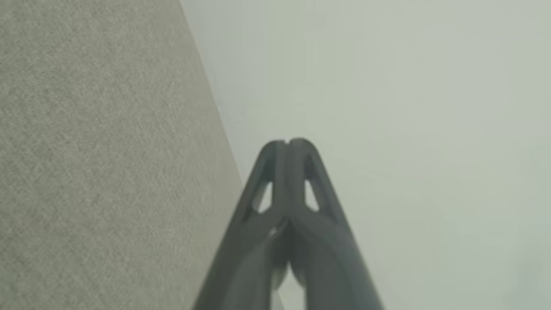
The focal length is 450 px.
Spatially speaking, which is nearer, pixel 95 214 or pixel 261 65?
pixel 95 214

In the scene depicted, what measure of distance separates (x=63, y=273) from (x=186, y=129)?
6.63 inches

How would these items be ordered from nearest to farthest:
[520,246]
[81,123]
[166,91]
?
[81,123], [166,91], [520,246]

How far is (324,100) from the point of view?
2.207ft

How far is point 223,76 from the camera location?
0.666 metres

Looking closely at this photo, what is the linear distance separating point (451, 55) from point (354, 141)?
0.655 feet

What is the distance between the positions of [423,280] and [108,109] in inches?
31.61

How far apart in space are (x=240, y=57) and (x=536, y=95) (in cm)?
44.0

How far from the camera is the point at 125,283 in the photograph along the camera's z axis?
26.3 centimetres

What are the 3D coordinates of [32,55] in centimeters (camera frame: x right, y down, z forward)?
(-11.2, -4.6, 20.9)

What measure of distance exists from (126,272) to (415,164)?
1.849 ft

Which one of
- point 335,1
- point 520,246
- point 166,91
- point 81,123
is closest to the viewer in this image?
point 81,123

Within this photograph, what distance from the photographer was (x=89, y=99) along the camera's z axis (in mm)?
247

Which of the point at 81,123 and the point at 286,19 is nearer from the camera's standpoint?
the point at 81,123

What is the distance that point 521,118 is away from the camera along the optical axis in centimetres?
66.0

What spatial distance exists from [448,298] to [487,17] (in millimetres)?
608

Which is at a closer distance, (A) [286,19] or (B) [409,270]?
(A) [286,19]

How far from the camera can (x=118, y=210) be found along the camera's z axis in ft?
0.861

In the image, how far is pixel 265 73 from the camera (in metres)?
0.655

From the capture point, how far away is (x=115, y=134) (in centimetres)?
26.5

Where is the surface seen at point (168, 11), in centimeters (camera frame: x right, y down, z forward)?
(-8.6, -11.7, 36.0)

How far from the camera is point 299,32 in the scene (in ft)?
1.996

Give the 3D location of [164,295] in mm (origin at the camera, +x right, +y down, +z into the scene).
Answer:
(-72, 91, 303)
